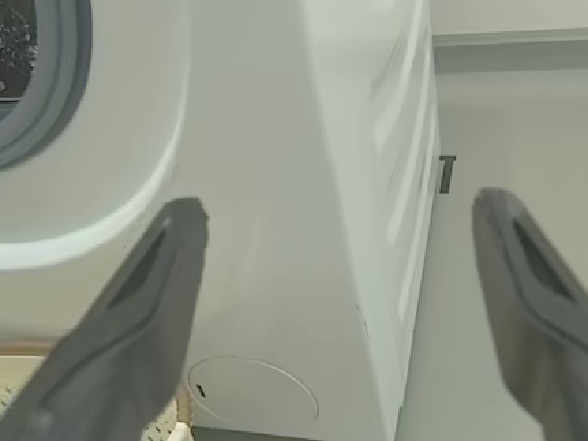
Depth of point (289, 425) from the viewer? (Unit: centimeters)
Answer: 57 cm
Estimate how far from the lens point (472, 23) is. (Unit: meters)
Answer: 0.87 m
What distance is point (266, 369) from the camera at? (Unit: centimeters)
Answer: 52 cm
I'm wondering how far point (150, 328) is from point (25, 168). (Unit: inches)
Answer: 17 in
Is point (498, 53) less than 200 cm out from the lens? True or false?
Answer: True
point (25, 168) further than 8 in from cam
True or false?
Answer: True
